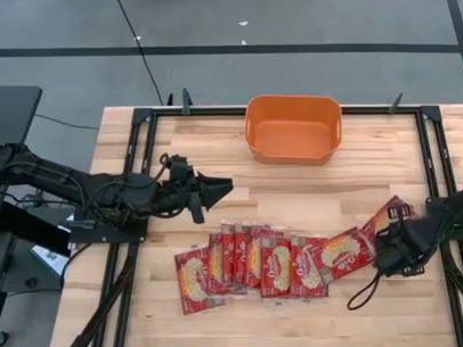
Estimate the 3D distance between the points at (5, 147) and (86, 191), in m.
0.211
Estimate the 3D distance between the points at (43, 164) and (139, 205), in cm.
22.6
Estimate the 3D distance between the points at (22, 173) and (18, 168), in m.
0.011
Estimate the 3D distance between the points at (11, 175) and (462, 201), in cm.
89.1
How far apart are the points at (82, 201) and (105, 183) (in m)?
0.179
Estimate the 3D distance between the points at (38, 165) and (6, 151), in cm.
10.3
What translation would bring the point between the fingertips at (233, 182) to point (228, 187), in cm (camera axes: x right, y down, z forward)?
-0.7, 0.9, -2.2
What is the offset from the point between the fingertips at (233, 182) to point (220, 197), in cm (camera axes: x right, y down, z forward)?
-2.3, 3.0, -2.7
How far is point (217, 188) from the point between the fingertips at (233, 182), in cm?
4.8
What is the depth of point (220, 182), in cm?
80.2
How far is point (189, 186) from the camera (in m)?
0.792
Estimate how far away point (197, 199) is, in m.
0.684
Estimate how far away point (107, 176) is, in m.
0.738
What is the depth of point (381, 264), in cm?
80.3
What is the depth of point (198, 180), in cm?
79.5
